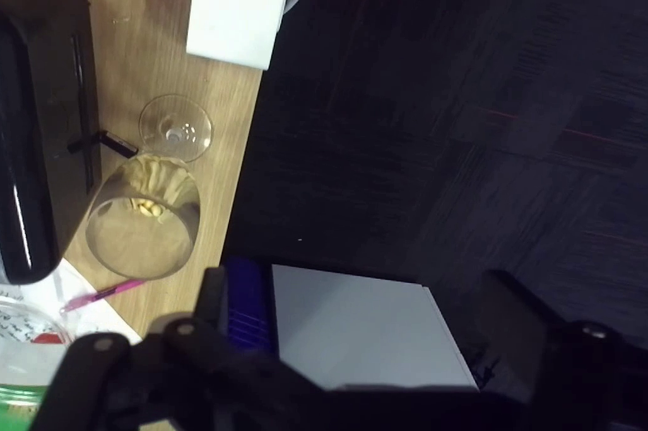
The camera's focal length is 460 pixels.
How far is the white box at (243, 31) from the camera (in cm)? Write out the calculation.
Actual span ≈ 7.7 cm
Opposite edges: (188, 25), (276, 35)
Apparent span = sqrt((276 - 188)^2 + (35 - 25)^2) = 89 px
Distance from the camera = focal length * actual span / apparent span = 460 * 7.7 / 89 = 39.8 cm
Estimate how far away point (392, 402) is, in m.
0.093
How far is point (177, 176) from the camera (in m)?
0.370
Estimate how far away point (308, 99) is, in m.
1.337
